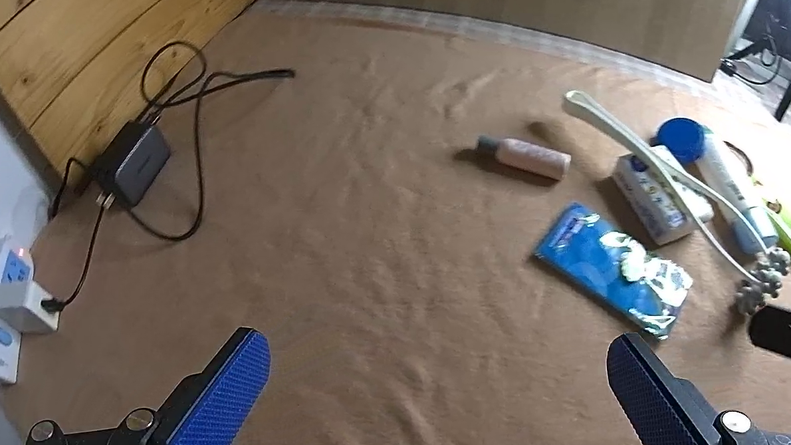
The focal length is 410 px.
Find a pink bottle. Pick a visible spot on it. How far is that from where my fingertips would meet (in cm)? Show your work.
Where the fingertips would meet: pixel (438, 317), depth ~ 13.1 cm
Pink bottle: pixel (527, 156), depth ~ 30.4 cm
Forward = object depth - fingertip depth = 30.4 - 13.1 = 17.3 cm
Right of the fingertips ~ 6.7 cm
Down from the fingertips ~ -7.5 cm
Distance = sqrt(forward**2 + right**2 + down**2) = sqrt(17.3**2 + 6.7**2 + (-7.5)**2) = 20.0 cm
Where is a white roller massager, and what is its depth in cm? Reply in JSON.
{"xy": [670, 183], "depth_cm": 27.6}
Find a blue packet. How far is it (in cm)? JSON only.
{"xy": [610, 267], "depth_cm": 26.6}
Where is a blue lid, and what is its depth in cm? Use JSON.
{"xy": [680, 140], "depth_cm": 32.4}
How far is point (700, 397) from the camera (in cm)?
7.0
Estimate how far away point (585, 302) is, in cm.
25.3
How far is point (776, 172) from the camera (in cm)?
33.7
